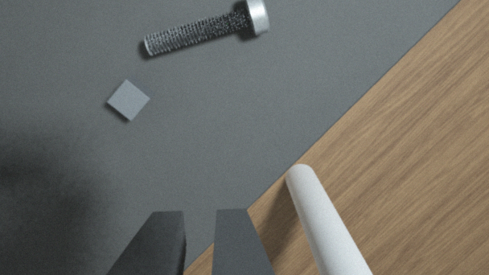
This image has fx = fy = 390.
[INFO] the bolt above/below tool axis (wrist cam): Up: 1.4 cm.
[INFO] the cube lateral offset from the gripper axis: Left: 6.7 cm.
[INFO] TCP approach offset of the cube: 19.1 cm.
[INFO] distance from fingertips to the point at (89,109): 24.2 cm.
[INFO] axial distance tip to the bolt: 20.1 cm.
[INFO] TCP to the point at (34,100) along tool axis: 21.1 cm.
